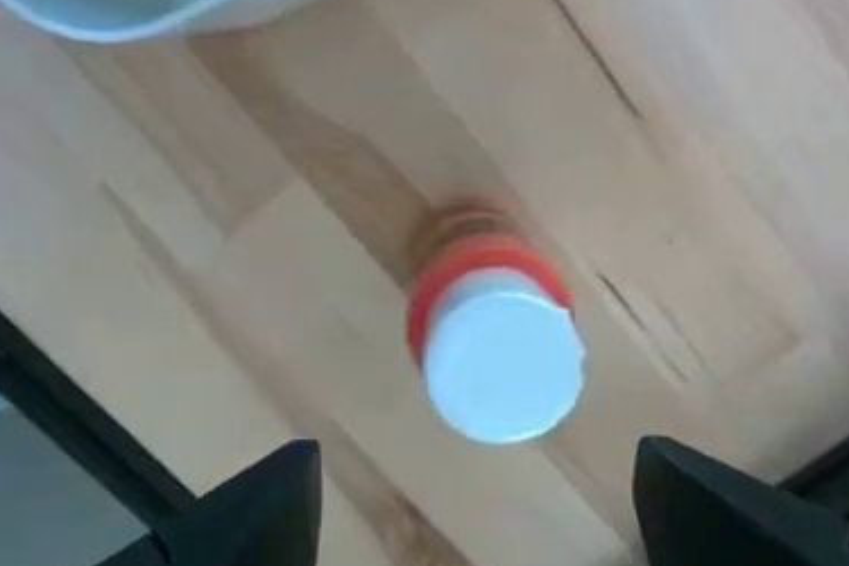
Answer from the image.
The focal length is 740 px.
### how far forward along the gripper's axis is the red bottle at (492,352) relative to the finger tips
roughly 0.7 inches

